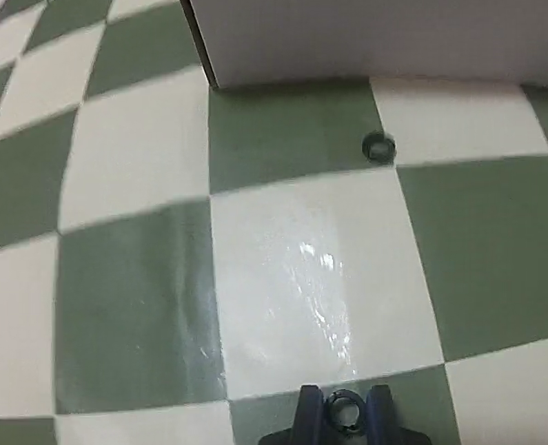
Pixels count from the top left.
Q1. I need to know which of point [384, 104] and point [220, 353] is farther from the camera.
A1. Point [384, 104]

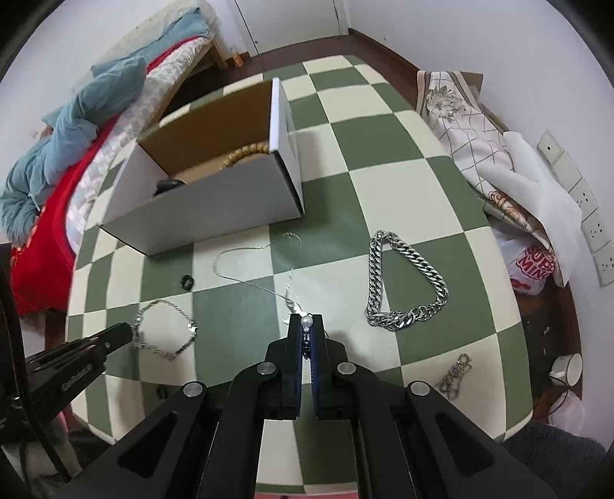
Q2. I need to know which of point [212, 181] and point [421, 122] is farther from the camera.
A2. Point [421, 122]

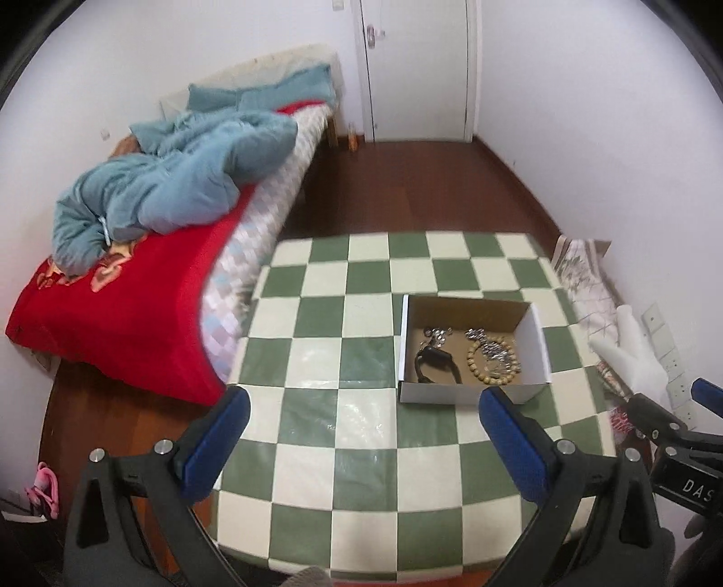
Q3. I need to know which of point [191, 236] and point [277, 427] is farther from the camera.
A3. Point [191, 236]

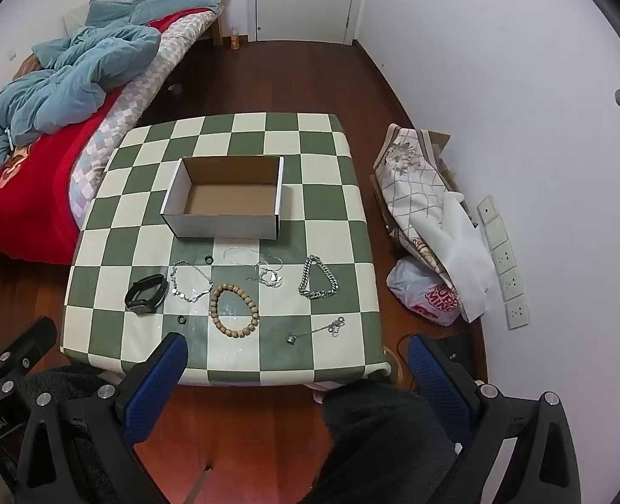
Q4. I need to know which of point [241, 315] and point [455, 113] is farther from the camera.
A4. Point [455, 113]

